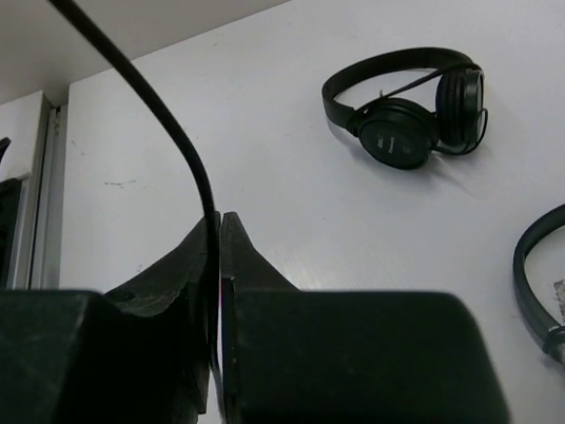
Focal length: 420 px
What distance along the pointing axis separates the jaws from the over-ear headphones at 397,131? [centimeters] roughly 17.4 cm
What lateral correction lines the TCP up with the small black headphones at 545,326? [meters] right by 0.198 m
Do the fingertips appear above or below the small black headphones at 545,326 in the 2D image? above
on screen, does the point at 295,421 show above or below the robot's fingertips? below
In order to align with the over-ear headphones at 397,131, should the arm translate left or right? right
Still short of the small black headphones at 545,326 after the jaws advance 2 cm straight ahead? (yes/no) no
